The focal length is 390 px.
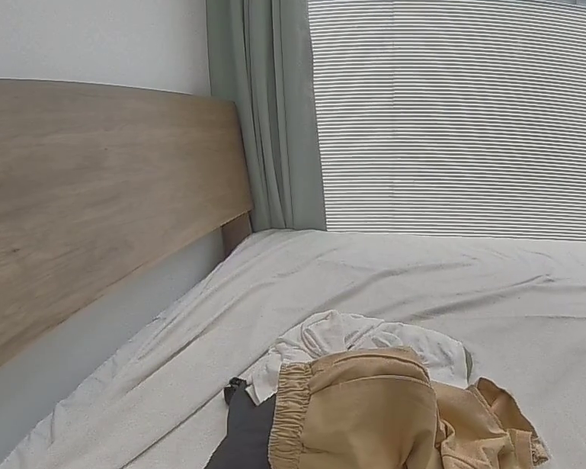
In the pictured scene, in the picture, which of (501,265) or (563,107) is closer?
(501,265)

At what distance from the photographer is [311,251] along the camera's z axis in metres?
1.201

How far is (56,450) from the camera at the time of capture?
18.02 inches

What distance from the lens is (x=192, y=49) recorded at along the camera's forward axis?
1.266m

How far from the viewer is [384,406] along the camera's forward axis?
0.992ft

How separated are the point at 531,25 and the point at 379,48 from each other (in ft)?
1.883

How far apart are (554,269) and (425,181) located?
24.80 inches

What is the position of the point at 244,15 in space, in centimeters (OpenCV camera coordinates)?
(-18.7, -75.1, 131.9)

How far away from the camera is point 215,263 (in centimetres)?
134.2

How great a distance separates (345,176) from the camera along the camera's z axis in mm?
1515

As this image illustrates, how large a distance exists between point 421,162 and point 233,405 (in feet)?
3.921

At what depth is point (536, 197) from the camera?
134.5 cm

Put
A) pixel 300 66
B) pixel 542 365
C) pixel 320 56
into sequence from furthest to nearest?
1. pixel 320 56
2. pixel 300 66
3. pixel 542 365

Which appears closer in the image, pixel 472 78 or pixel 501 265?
pixel 501 265

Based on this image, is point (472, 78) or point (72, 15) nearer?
point (72, 15)

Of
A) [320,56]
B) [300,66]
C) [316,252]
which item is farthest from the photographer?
[320,56]

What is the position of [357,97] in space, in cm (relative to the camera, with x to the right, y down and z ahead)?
(22.6, -51.3, 144.8)

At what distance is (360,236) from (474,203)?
0.482m

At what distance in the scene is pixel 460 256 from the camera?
3.559 ft

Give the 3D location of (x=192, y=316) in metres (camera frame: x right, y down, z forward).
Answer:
(-0.214, 0.166, 0.822)

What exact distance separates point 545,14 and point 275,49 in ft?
3.241

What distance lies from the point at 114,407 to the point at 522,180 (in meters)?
1.469

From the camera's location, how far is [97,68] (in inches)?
32.63
